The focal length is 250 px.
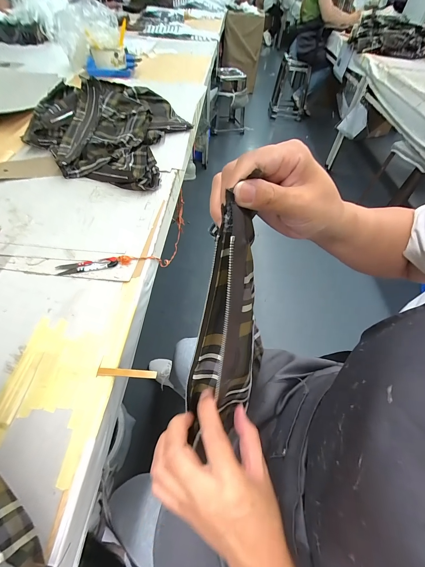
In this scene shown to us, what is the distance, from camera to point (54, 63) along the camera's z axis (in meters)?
1.241

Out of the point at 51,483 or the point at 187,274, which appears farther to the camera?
the point at 187,274

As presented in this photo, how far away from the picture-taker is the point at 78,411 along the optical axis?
314 mm

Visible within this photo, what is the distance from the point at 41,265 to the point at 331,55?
243.2 centimetres

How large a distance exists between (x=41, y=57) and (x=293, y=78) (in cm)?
187.6

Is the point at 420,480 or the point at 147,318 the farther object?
the point at 147,318

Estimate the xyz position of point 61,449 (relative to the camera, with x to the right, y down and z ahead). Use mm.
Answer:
(-172, 189, 290)

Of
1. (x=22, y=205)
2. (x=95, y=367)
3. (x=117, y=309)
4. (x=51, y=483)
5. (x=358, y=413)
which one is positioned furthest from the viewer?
(x=22, y=205)

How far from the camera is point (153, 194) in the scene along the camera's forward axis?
23.27 inches

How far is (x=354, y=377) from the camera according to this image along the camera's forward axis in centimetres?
25.0

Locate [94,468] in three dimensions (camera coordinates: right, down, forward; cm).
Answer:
(-13.0, 20.5, 28.2)

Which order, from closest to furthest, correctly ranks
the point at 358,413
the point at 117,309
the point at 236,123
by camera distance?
the point at 358,413, the point at 117,309, the point at 236,123

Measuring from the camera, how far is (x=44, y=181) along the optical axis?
60.5cm

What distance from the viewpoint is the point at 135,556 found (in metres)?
0.410

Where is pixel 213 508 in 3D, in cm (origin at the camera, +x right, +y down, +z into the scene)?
(0.1, 17.4, 19.7)

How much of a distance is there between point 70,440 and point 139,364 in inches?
31.40

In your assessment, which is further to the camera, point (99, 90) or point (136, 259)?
point (99, 90)

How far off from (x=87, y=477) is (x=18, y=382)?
0.153 metres

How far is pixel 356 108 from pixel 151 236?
1.778 m

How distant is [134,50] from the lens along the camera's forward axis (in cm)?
128.1

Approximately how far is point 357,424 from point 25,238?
1.938 feet

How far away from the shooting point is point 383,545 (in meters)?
0.150

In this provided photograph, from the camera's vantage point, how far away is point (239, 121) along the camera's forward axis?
7.627 ft
